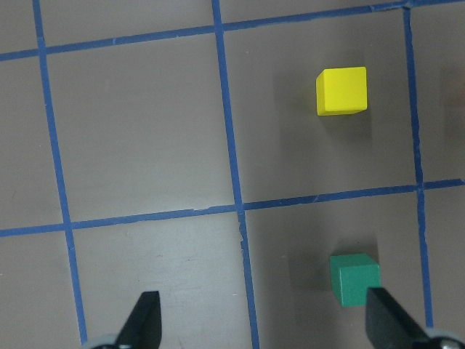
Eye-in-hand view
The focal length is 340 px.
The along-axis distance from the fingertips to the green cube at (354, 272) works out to 9.5 inches.
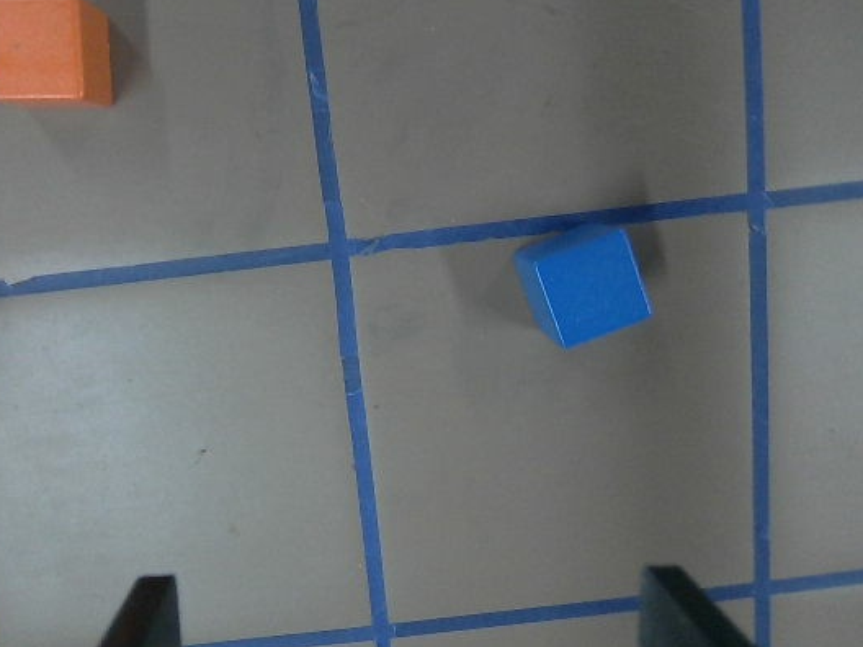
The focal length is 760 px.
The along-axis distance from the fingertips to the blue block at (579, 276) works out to 9.1 inches.
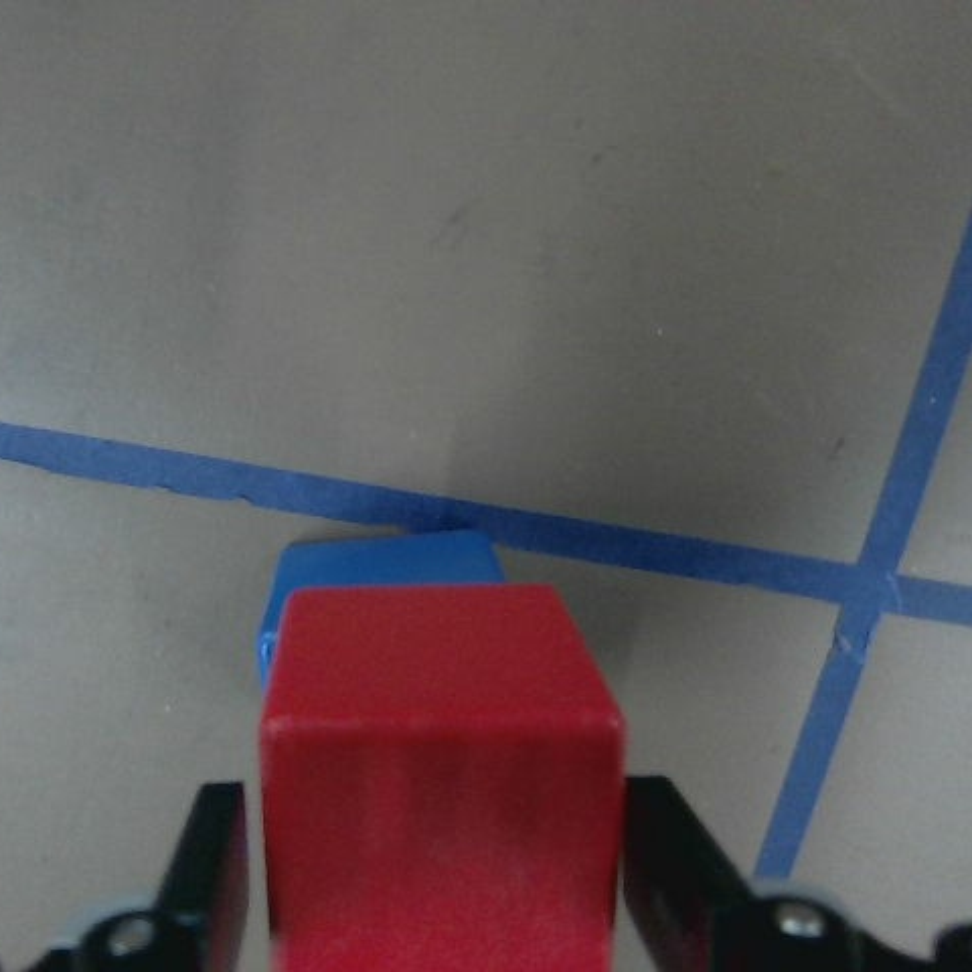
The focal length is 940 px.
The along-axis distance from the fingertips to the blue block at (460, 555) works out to 1.9 inches.
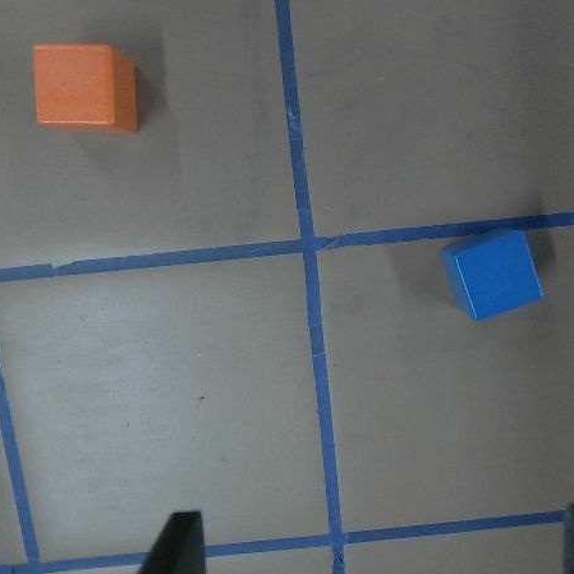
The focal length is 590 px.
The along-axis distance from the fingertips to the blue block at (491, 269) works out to 9.6 inches.
